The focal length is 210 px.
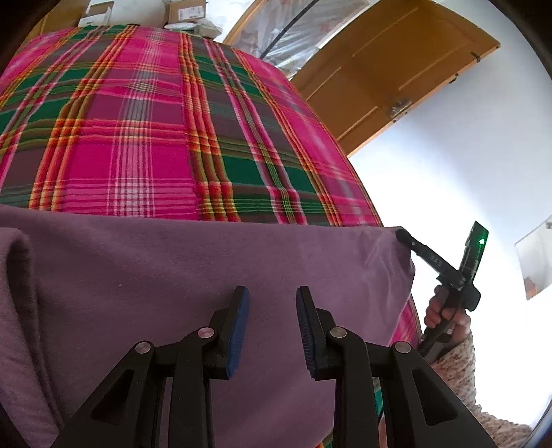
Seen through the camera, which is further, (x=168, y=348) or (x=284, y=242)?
(x=284, y=242)

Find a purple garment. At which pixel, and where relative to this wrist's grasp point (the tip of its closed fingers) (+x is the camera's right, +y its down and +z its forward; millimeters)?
(206, 269), offset (-40, -16, -8)

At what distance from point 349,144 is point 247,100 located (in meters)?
1.133

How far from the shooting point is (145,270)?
97 millimetres

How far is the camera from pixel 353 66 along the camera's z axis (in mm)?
1082

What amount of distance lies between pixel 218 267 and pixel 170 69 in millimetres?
274

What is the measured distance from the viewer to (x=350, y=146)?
118.4 centimetres

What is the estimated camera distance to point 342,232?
0.751 feet

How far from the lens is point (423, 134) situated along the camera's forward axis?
0.988m

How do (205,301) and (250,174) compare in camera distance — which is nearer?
(205,301)

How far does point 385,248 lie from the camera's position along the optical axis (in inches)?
10.96

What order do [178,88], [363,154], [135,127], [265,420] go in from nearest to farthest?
[265,420] → [135,127] → [178,88] → [363,154]

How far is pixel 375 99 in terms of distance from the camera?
100.7cm

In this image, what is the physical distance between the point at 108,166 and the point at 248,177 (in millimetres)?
119

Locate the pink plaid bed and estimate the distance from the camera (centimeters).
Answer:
(155, 137), 14.0 centimeters

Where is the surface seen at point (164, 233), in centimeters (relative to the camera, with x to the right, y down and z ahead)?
(-6.4, -0.3, 11.3)

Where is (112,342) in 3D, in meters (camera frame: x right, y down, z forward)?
(-0.079, 0.051, 0.072)

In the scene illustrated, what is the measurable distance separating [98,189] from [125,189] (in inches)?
0.75

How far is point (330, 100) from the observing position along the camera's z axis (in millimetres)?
1277
